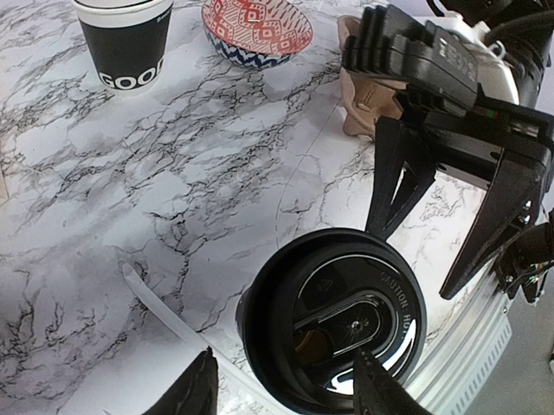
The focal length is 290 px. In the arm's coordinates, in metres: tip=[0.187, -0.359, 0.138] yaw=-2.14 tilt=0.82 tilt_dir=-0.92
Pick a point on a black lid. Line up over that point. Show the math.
Black lid: pixel (346, 322)
Spot straight below the gripper: (282, 364)
Gap right in the picture ≈ 0.029 m
Gap up in the picture ≈ 0.014 m
Picture right, in the arm's axes = (cos(yaw), sin(yaw)) = (cos(-2.14), sin(-2.14)) = (-0.539, -0.842)
Picture up, in the arm's axes = (-sin(yaw), cos(yaw)) = (0.842, -0.539)
Move = gap right × picture right + gap up × picture up = 0.029 × (-0.539, -0.842) + 0.014 × (0.842, -0.539) = (-0.004, -0.032) m
Goal = tip + move = (0.187, -0.359) + (-0.004, -0.032) = (0.183, -0.391) m
Length of the move = √((-0.004)² + (-0.032)²) = 0.032 m
Lined up to begin with (within 0.02 m)? 0.032 ≥ 0.02, so no
